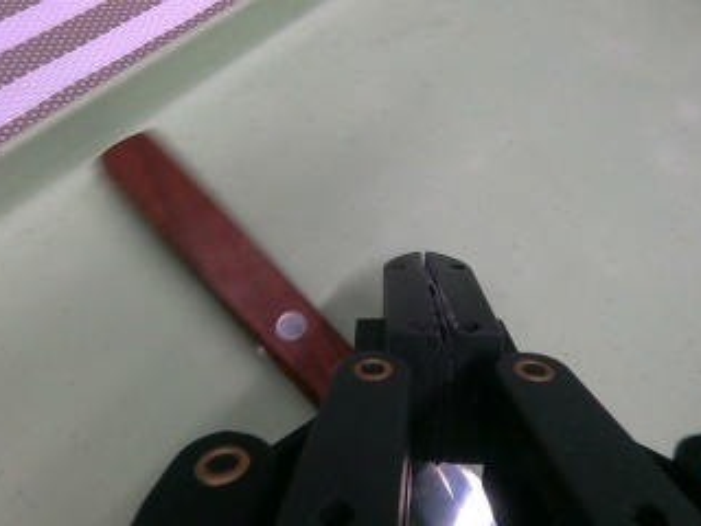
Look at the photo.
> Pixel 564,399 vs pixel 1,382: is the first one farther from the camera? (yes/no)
No
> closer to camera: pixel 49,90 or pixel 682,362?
Pixel 682,362
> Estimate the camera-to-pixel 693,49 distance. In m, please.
Around 0.167m
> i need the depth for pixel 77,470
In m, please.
Around 0.097m
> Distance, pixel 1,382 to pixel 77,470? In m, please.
Around 0.025m
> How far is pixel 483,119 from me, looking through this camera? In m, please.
Around 0.144m
